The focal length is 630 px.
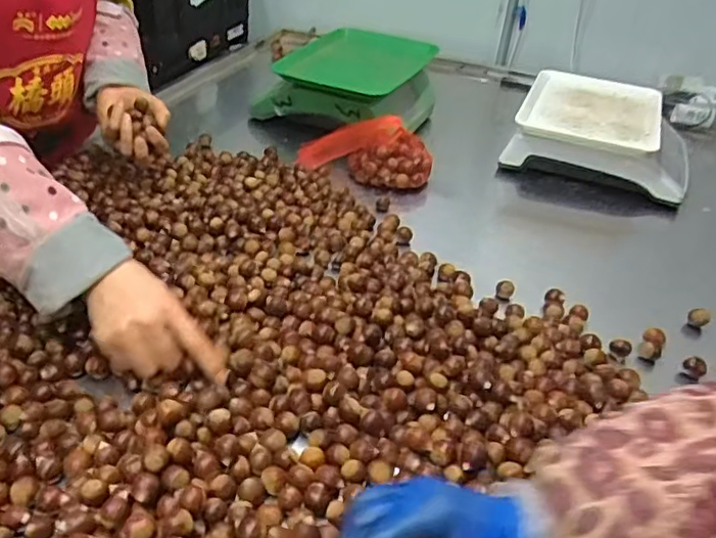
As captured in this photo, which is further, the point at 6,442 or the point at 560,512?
the point at 6,442

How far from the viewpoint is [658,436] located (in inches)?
15.80

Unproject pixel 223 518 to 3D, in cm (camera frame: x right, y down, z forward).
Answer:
(-10.8, 19.9, 50.0)

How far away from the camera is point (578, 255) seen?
1056 millimetres

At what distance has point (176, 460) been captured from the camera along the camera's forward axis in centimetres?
51.2

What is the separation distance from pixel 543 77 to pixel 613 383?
660mm

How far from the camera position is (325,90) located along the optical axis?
1016mm

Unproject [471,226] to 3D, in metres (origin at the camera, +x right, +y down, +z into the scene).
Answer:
(0.182, -0.068, 1.033)

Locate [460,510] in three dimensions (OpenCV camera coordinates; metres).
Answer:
(0.061, 0.145, 0.383)

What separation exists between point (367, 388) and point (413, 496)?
23.5 centimetres

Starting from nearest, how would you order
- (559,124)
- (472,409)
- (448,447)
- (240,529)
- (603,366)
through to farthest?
(240,529), (448,447), (472,409), (603,366), (559,124)

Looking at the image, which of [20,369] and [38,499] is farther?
[20,369]

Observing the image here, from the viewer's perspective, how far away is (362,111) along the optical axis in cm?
104.4

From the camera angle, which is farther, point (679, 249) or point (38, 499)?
point (679, 249)

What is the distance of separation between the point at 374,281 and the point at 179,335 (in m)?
0.257

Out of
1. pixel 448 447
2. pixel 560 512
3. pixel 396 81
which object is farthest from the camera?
pixel 396 81

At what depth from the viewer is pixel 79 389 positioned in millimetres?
583

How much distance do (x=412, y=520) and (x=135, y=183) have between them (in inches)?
26.12

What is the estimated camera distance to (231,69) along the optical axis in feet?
4.667

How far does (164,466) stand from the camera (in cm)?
50.2

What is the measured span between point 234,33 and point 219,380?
3.721ft

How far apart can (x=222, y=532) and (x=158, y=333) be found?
7.56 inches

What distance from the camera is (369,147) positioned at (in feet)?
3.227
